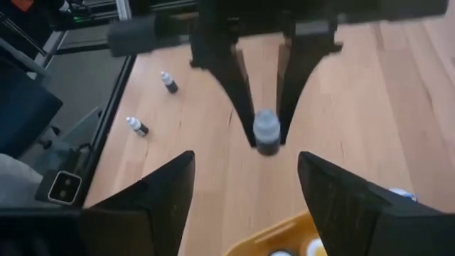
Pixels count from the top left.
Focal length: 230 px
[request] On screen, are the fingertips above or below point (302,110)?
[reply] Below
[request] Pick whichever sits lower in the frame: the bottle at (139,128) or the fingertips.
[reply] The fingertips
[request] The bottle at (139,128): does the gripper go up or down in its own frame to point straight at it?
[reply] Down
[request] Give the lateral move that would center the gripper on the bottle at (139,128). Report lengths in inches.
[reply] Left: 6.2 inches
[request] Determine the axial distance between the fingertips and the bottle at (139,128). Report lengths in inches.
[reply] 10.5 inches
